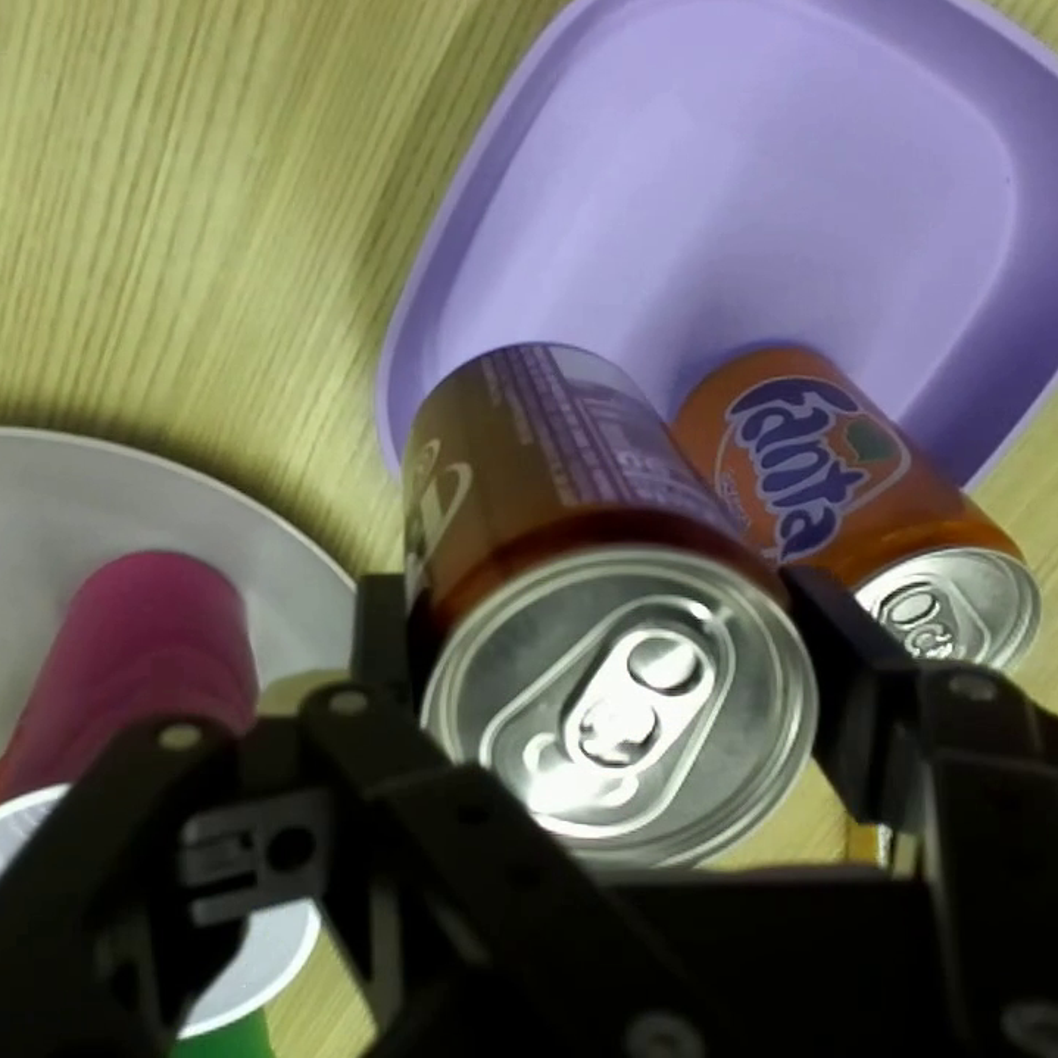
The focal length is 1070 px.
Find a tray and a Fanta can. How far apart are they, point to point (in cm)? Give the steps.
Tray: pixel (770, 174), depth ≈ 29.4 cm
Fanta can: pixel (812, 455), depth ≈ 26.9 cm
Offset in the image plane ≈ 7.8 cm
Depth offset = 29.4 - 26.9 = 2.5 cm
Distance = √(offset in the image plane² + depth offset²) = √(7.8² + 2.5²) = 8.2 cm
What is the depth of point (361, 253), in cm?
29.7
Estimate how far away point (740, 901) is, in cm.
9.1
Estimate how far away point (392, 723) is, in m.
0.116
